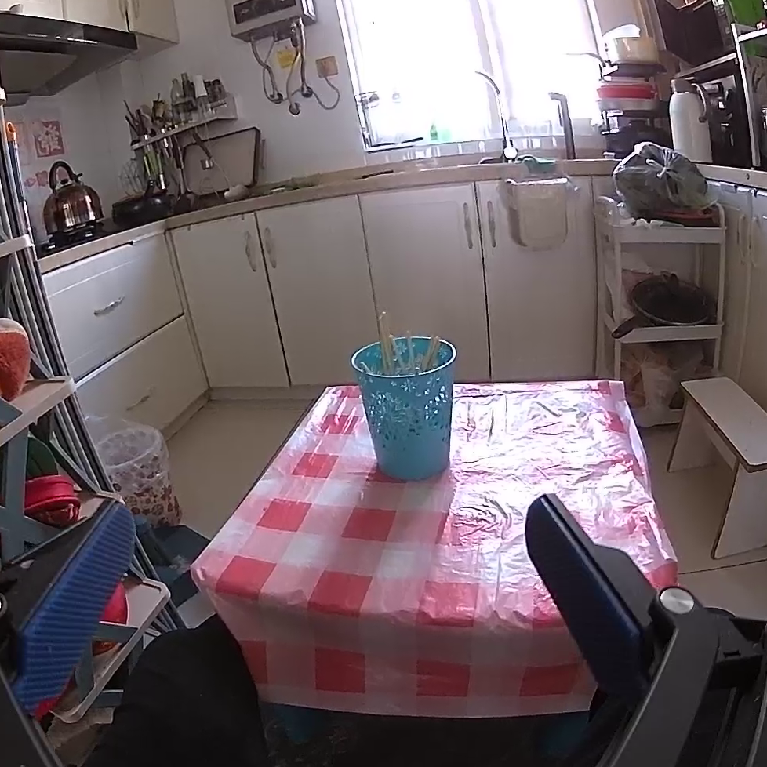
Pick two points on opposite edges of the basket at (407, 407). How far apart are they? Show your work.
Physical size ≈ 10.7 cm
Edges: (366, 412), (451, 409)
Apparent size = sqrt((451 - 366)^2 + (412 - 409)^2) = 85 px
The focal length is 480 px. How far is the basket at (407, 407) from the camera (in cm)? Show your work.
Distance = focal length * physical size / apparent size = 480 * 10.7 / 85 = 60.4 cm
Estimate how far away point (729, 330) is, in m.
1.019
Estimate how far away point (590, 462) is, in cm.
56.4
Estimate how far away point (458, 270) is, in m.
1.477
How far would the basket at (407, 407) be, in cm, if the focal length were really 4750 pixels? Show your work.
Distance = focal length * physical size / apparent size = 4750 * 10.7 / 85 = 597.9 cm
